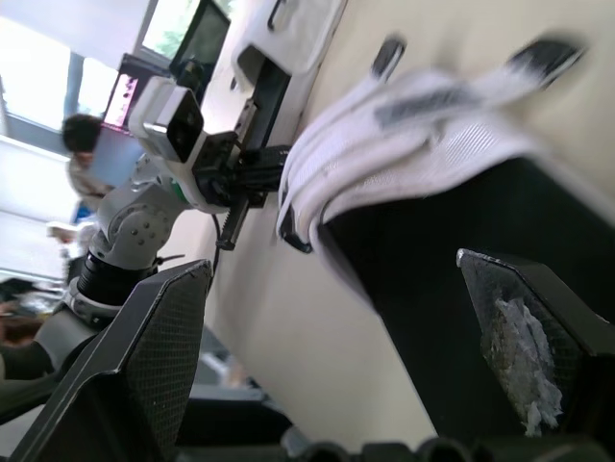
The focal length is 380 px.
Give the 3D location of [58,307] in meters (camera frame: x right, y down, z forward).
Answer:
(-0.233, 0.068, 0.350)

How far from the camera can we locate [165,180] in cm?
31.8

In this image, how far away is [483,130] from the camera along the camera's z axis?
15.0cm

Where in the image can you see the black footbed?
[452, 251]

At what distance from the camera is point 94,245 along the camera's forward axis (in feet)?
1.09

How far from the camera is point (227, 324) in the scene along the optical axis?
0.34 m

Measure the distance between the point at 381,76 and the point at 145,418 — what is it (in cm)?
18.7

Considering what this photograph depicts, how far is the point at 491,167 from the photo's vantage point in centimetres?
15.2

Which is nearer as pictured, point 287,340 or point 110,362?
point 110,362

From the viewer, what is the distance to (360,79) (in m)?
0.26

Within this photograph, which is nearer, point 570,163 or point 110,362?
point 110,362

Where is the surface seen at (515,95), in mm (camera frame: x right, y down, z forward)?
(87, -58, 156)

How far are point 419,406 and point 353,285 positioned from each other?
0.227 ft

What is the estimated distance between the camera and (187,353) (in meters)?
0.08

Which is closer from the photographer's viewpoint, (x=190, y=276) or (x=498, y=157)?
(x=190, y=276)

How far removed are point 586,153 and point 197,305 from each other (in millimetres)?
137

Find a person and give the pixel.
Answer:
(86, 163)

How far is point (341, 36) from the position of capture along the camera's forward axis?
30.7 cm

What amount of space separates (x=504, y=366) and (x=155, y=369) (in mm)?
73
